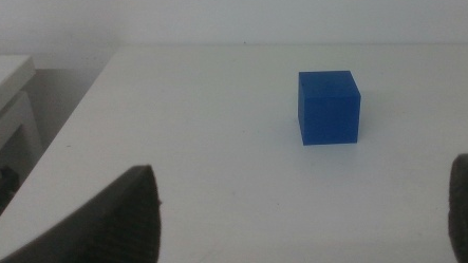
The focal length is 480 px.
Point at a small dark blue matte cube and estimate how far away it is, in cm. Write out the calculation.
Pixel: (329, 95)
Edge pixels: (329, 72), (329, 143)
Size in pixels = 143 − 72 = 71 px
Physical size ≈ 6.6 cm
Distance = focal length × physical size ÷ size in pixels = 480 × 6.6 ÷ 71 = 44.6 cm
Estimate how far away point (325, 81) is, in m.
0.434
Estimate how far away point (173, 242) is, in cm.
33.3
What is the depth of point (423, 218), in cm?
35.3
